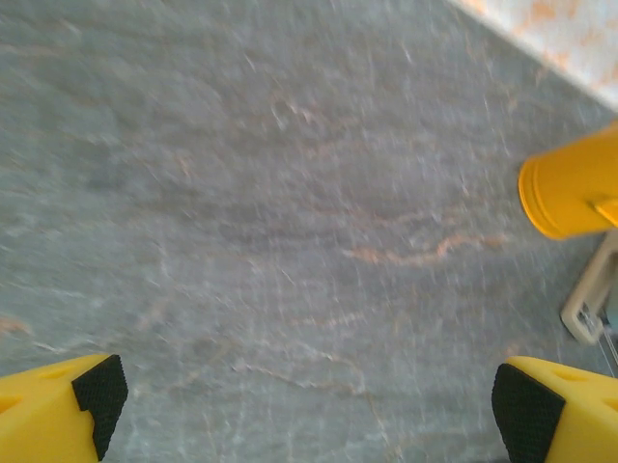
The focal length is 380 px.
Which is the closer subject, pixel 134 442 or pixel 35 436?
pixel 35 436

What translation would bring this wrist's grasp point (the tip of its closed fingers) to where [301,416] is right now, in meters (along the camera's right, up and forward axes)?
(-0.003, -0.092, 0.166)

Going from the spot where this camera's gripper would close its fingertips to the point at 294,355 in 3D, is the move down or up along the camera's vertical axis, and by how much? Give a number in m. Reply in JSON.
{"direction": "down", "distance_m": 0.052}

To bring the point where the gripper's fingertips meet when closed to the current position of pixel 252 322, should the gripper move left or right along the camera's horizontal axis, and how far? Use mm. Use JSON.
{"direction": "left", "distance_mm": 37}

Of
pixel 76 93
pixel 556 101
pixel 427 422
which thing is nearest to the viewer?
pixel 76 93

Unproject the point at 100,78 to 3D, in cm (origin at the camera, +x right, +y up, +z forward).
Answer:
(-13.9, 10.6, 25.8)

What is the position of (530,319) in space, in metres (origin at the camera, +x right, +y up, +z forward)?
(0.214, -0.083, 0.356)

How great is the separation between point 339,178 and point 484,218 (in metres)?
0.155

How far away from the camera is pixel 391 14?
14.69 inches

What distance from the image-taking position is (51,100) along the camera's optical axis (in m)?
0.244

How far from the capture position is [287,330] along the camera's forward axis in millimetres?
269

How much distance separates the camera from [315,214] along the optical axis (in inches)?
11.65

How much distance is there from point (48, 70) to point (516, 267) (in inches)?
16.29

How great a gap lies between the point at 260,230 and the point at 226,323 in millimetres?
70

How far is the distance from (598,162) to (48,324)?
429 mm

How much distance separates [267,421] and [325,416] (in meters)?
0.042

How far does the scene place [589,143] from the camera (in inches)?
13.36

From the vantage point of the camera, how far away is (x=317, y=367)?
0.890 feet

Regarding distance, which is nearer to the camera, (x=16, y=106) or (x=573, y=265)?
(x=16, y=106)

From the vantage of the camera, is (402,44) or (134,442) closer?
(134,442)

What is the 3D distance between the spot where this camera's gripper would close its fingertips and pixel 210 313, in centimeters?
17.2

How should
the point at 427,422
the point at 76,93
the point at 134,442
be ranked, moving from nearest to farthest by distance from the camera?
1. the point at 134,442
2. the point at 76,93
3. the point at 427,422

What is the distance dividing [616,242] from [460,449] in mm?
289

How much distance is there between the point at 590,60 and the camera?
0.467 m

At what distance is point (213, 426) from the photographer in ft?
0.783

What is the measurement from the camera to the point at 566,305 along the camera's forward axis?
373 millimetres

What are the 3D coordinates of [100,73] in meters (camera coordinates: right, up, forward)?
(-0.140, 0.109, 0.259)
